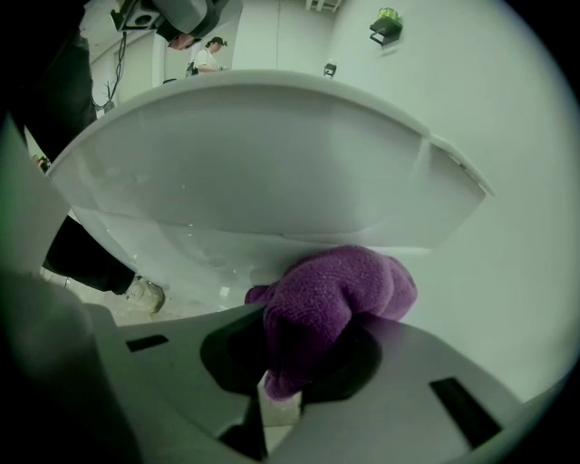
what is distance of the point at x=357, y=167 to the camera
Answer in centimetres. Answer in a sentence. Answer: The camera sees the point at x=357, y=167 at a depth of 9.7 cm.
The point at x=341, y=147 closer than the point at x=331, y=226? (Y/N) Answer: Y
Find the depth of the point at x=325, y=226. Answer in centimetres. Answer in a sentence. Answer: The estimated depth of the point at x=325, y=226 from the camera is 11.9 cm.
For the log: distance between the point at x=331, y=226 and the point at x=190, y=339 (centimetres)? Answer in a sentence. Answer: distance from the point at x=331, y=226 to the point at x=190, y=339 is roughly 12.2 cm
Any idea how far the point at x=341, y=147 is from the point at x=357, y=167 (centimetres)? Answer in a sentence. Answer: The 3D distance between the point at x=341, y=147 and the point at x=357, y=167 comes to 2.1 cm.
The point at x=226, y=127 is how far from the camera (centimetres)? Answer in a sentence. Answer: From the lens, the point at x=226, y=127 is about 8.1 cm away.
How far does the camera sit from the point at x=304, y=120 (centimetres)? Answer in a sentence. Answer: The point at x=304, y=120 appears at a camera distance of 8.2 cm.
